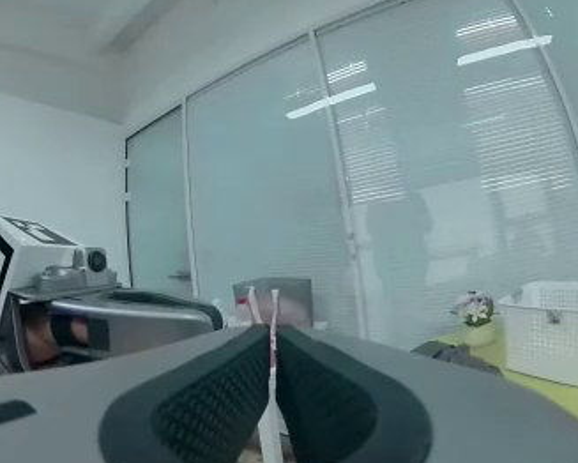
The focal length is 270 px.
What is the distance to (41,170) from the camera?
164.4cm

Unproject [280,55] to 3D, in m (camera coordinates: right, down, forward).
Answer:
(-0.042, -1.045, 1.384)

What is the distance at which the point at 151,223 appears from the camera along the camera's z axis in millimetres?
2032

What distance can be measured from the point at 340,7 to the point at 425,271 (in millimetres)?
1451

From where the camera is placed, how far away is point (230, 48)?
1.554 m

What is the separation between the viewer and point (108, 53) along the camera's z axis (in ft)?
6.890

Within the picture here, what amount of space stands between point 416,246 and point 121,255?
2.331 metres

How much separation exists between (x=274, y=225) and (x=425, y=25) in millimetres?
1304

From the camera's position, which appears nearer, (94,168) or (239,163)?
(239,163)

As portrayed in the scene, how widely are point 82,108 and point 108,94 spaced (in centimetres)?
33.8

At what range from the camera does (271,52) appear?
1.408m

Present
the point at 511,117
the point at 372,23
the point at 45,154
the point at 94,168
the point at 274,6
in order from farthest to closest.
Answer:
the point at 94,168
the point at 45,154
the point at 274,6
the point at 372,23
the point at 511,117

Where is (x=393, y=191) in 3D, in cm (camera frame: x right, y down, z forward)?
(47.7, -17.3, 117.5)

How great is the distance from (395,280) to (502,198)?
581mm

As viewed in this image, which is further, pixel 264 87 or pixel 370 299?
pixel 264 87

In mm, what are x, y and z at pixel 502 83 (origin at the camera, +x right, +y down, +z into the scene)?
(950, -602, 890)

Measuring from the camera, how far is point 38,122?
158.8 cm

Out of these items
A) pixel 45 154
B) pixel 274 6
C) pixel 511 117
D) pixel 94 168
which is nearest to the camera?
pixel 511 117

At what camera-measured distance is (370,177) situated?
1.219m

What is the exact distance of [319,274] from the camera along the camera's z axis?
1354mm

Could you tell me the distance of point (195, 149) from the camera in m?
1.733

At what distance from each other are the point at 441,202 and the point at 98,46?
3220 mm
